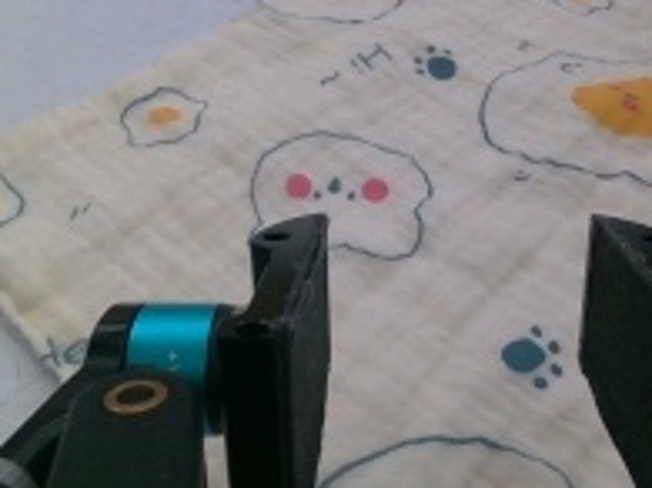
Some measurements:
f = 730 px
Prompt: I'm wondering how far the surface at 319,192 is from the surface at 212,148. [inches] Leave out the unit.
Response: 1.5

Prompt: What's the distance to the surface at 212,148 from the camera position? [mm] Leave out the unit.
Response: 225

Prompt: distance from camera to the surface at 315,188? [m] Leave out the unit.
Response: 0.211

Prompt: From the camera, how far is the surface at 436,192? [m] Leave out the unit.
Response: 0.209

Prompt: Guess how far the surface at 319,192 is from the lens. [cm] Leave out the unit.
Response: 21.0

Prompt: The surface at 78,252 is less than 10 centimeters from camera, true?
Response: nope

